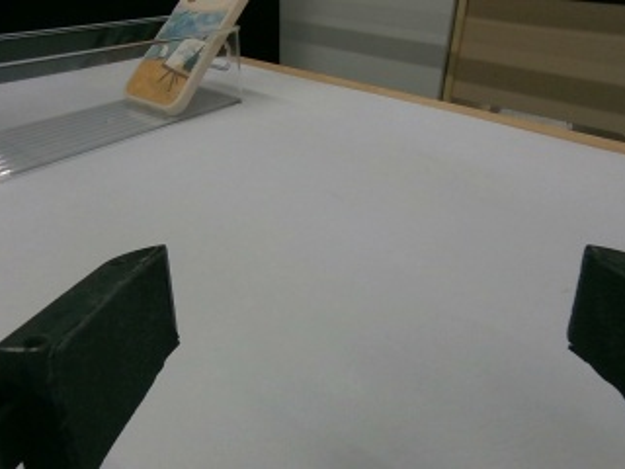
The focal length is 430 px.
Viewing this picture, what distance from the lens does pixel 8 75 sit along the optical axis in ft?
0.967

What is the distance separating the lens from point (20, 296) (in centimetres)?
21.3

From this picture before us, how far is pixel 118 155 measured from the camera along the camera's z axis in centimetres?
34.5

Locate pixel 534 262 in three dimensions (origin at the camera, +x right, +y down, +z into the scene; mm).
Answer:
(124, 16, 231)

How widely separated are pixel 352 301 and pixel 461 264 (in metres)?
0.069

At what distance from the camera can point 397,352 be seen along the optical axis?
0.182 meters

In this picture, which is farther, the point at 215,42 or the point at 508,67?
the point at 508,67

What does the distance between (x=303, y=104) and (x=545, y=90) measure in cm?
116.6

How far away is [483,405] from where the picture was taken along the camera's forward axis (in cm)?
16.0

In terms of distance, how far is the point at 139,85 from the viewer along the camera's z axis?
37.9 centimetres

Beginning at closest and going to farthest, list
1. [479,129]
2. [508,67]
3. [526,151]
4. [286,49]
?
[526,151], [479,129], [508,67], [286,49]

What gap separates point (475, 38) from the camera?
4.427 feet

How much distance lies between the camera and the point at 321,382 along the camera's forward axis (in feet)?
0.559

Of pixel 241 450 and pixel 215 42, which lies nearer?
pixel 241 450

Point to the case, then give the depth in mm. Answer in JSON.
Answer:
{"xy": [184, 47], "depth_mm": 412}

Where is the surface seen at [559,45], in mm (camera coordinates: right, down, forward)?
(733, -559, 1215)

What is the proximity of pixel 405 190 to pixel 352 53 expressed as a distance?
146.6 centimetres

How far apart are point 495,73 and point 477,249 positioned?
134.6cm
